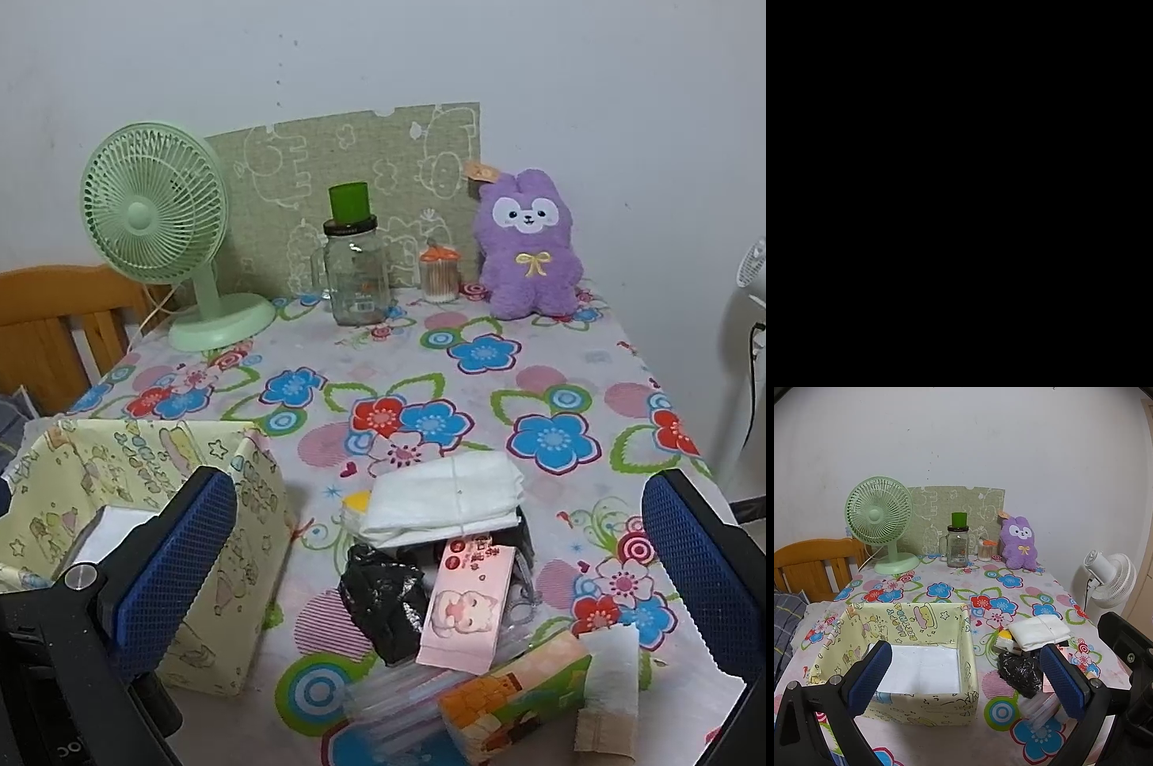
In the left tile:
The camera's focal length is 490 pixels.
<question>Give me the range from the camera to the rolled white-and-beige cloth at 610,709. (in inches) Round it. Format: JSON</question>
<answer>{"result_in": 7}</answer>
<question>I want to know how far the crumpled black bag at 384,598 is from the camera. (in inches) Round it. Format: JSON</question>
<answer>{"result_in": 10}</answer>
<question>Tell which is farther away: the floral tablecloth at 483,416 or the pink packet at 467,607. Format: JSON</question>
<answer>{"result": "floral tablecloth"}</answer>
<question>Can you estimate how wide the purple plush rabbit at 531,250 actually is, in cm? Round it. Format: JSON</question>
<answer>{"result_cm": 13}</answer>
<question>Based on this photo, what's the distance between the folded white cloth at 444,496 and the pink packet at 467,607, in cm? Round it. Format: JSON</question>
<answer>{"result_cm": 6}</answer>
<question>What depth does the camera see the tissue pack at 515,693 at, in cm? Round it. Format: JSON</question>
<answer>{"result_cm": 17}</answer>
